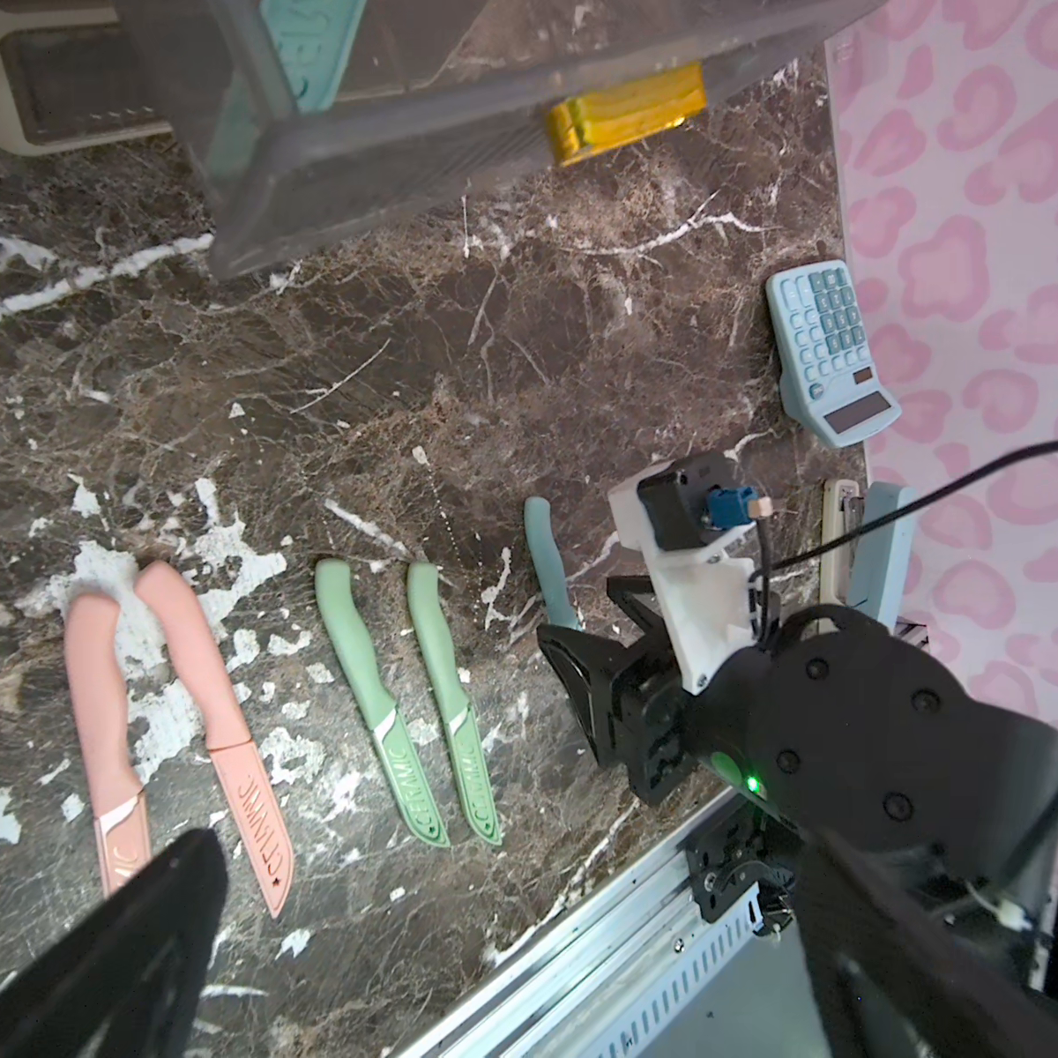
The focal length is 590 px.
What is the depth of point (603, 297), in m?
0.40
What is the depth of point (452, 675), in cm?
33.5
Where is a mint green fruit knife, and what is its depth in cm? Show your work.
Location: (470, 773)
Opposite edges: (415, 562), (490, 843)
Apparent size = √((490 - 415)² + (843 - 562)²) = 291 px
Real size ≈ 17.0 cm
Distance = focal length · real size / apparent size = 590 · 17.0 / 291 = 34.5 cm
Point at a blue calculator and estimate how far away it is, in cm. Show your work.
Location: (835, 398)
Opposite edges: (790, 269), (855, 442)
Apparent size = √((855 - 790)² + (442 - 269)²) = 185 px
Real size ≈ 14.8 cm
Distance = focal length · real size / apparent size = 590 · 14.8 / 185 = 47.2 cm
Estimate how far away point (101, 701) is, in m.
0.25
